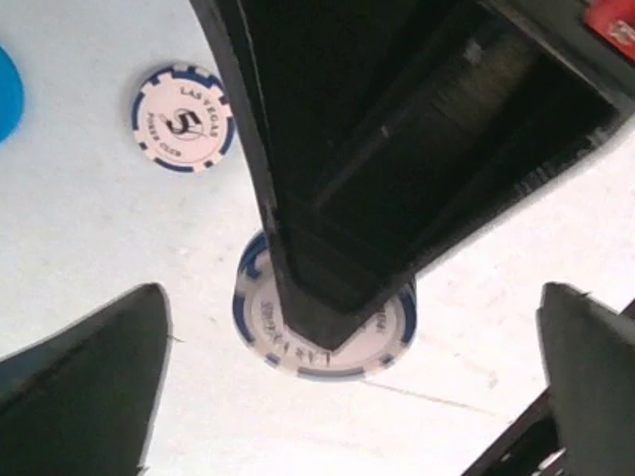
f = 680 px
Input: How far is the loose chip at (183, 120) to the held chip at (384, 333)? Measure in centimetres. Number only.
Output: 15.6
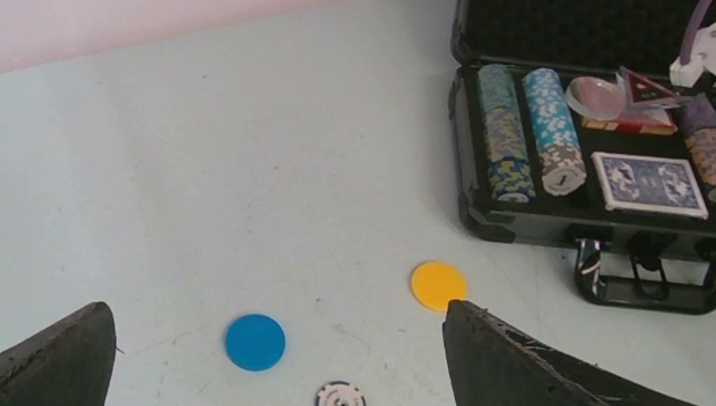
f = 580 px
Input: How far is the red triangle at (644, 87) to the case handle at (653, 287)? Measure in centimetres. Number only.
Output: 22.4
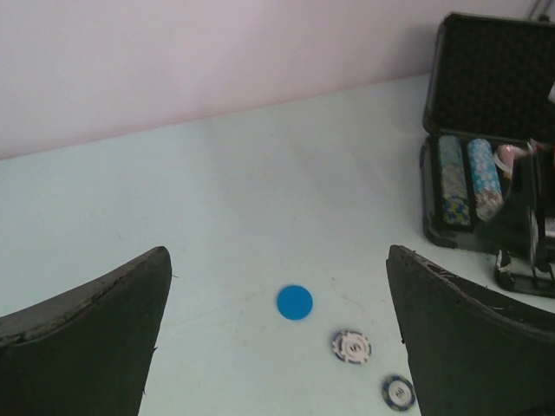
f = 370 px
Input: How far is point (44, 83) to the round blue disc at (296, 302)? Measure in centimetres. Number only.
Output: 53.2
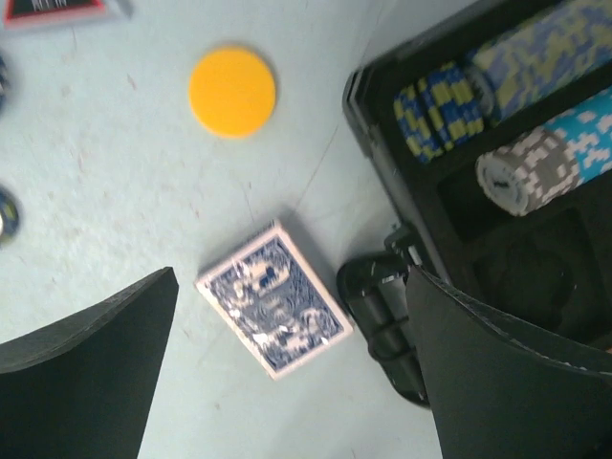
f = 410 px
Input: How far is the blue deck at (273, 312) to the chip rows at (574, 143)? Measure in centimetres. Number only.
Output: 19.0
